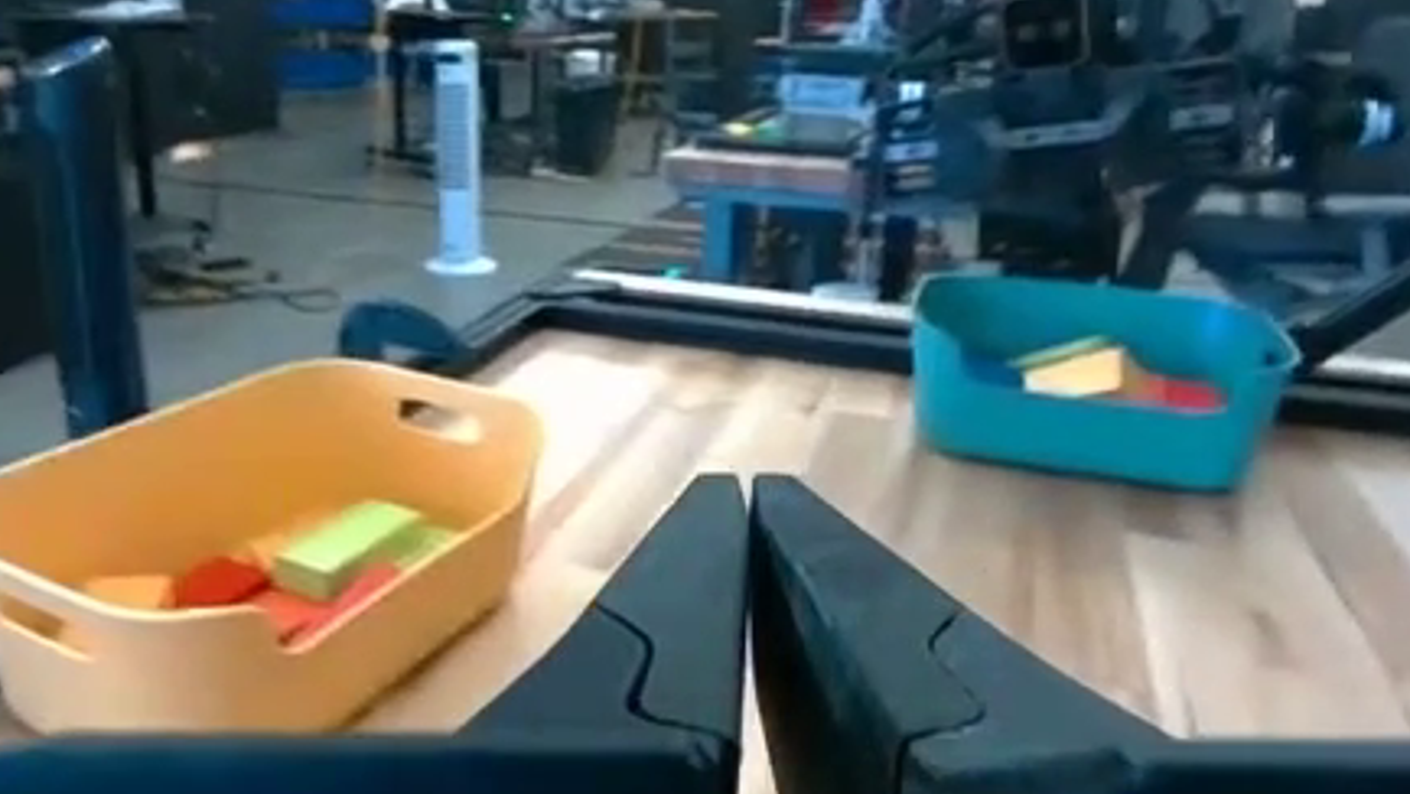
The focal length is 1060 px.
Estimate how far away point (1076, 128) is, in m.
0.552
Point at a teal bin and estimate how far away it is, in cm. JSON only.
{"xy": [991, 320], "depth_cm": 69.5}
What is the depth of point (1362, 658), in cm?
43.2
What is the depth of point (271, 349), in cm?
320.7
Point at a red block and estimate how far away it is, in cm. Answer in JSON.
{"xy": [226, 580], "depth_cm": 43.3}
